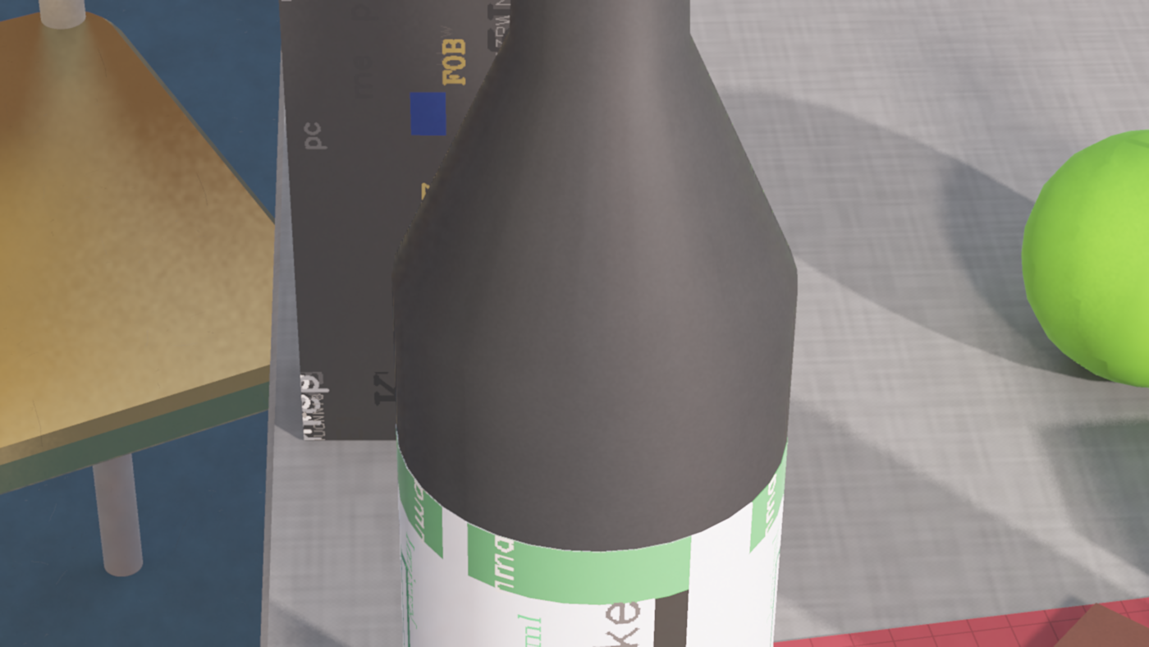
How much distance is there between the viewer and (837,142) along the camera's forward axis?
0.910m

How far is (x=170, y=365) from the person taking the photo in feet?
4.931

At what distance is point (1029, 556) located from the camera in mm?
748

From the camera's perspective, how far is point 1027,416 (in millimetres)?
796

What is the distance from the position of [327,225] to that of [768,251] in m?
0.248

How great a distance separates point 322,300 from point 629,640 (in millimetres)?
244

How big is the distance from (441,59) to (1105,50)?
32.8 centimetres

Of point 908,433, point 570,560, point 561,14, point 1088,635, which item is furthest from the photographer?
point 908,433

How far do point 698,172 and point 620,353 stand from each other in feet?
0.114

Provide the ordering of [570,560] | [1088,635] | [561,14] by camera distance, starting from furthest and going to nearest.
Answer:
[1088,635]
[570,560]
[561,14]

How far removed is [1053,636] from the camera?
72.2cm

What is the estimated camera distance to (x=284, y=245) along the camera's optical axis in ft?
2.821

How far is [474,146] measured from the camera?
0.501 metres

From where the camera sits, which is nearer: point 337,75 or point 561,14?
point 561,14

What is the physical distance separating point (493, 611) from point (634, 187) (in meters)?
0.093

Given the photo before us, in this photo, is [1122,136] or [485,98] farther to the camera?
[1122,136]

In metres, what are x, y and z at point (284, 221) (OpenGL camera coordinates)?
(-0.089, 0.031, -0.870)

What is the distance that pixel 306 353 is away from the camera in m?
0.765

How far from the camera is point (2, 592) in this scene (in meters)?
2.041

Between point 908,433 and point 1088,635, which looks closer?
point 1088,635

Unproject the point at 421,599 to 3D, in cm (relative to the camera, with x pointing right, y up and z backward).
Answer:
(-3.0, -5.4, -55.2)

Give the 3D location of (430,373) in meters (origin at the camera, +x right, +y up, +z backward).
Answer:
(-0.026, -0.009, -0.513)

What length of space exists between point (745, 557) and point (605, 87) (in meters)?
0.104
